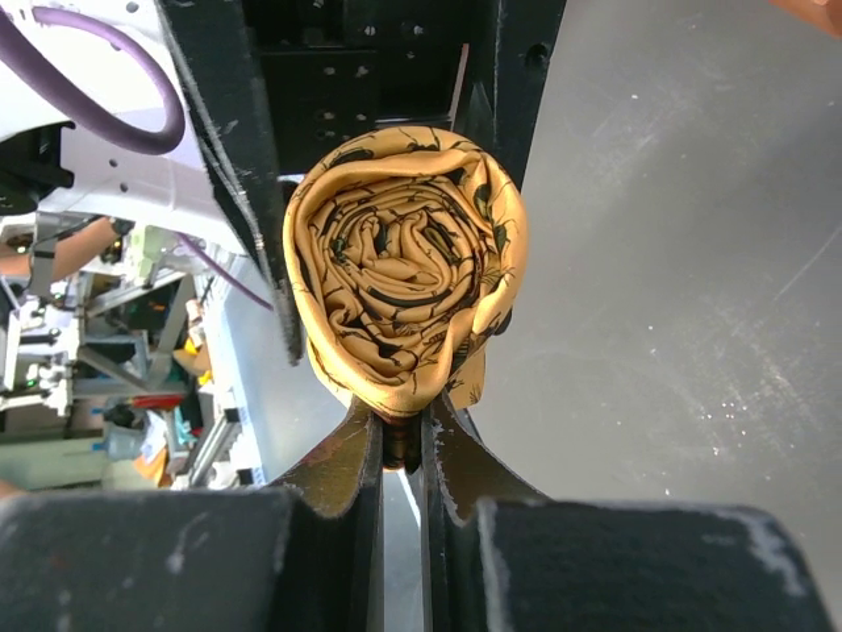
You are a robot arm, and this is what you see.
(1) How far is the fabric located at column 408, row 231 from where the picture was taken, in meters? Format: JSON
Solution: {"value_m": 0.132}
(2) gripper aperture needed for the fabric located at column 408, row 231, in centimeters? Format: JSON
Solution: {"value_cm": 5.6}
